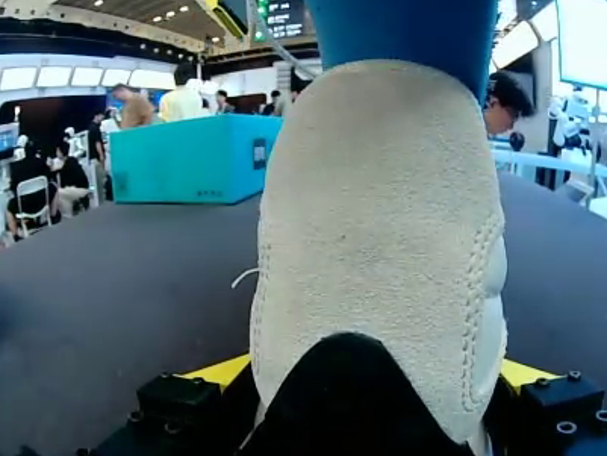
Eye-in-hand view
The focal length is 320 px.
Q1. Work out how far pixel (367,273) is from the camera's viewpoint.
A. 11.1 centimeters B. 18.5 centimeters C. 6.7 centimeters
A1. C.

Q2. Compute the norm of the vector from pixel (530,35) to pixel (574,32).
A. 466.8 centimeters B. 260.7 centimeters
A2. A.

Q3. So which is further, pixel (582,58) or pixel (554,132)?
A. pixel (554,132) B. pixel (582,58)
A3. A.

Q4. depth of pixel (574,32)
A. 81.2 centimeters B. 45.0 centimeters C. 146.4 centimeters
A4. A.

